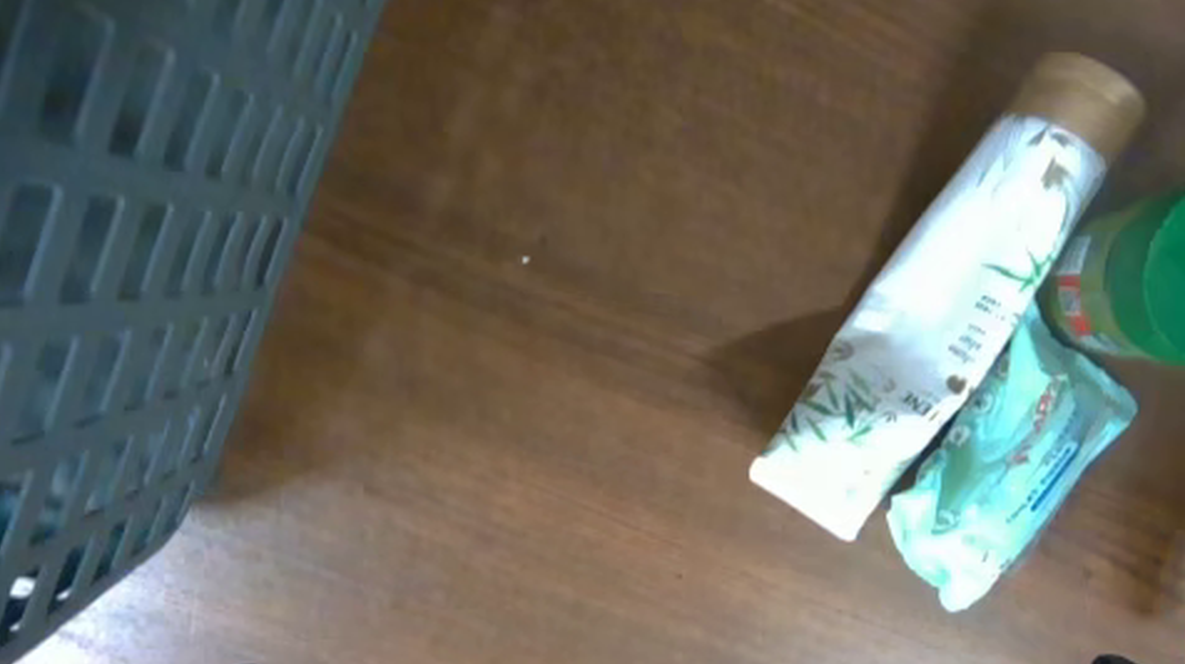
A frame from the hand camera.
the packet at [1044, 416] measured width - 0.058 m.
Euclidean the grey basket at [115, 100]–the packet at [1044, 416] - 0.315 m.
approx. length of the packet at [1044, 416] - 0.118 m.
